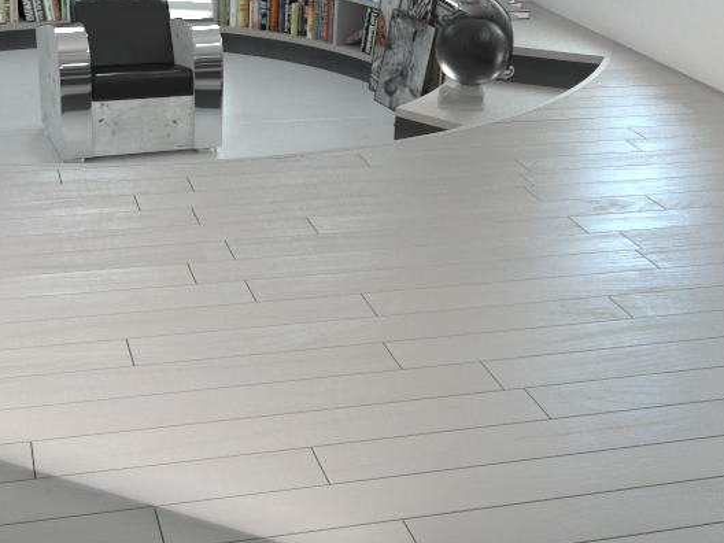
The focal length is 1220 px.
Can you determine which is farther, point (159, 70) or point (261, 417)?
point (159, 70)

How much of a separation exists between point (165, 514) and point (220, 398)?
0.42 meters

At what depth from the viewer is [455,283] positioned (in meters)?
3.22

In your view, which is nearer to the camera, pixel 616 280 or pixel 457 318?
pixel 457 318

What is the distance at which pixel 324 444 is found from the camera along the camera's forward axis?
247 centimetres

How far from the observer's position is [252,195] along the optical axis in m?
3.71

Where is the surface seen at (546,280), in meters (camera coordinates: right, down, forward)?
(0.49, 0.02, 3.27)

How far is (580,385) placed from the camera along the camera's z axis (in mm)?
2759

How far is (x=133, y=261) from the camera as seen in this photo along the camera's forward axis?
127 inches

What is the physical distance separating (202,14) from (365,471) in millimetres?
6371

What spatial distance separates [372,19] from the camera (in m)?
7.38

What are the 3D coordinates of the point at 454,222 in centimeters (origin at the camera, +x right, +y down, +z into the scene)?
(27, -14, 360)

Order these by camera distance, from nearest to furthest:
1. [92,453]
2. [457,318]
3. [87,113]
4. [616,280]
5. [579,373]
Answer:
[92,453] < [579,373] < [457,318] < [616,280] < [87,113]

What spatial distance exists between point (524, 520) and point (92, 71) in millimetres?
4199

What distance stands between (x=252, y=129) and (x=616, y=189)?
2999mm

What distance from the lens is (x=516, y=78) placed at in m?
5.73

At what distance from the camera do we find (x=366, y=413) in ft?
8.50

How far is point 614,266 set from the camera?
338cm

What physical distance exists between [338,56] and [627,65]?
2.62 m

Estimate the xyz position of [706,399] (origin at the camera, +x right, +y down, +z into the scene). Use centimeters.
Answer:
(75, 28, 274)

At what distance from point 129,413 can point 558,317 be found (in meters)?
1.12

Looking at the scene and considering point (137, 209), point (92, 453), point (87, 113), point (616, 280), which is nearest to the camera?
point (92, 453)
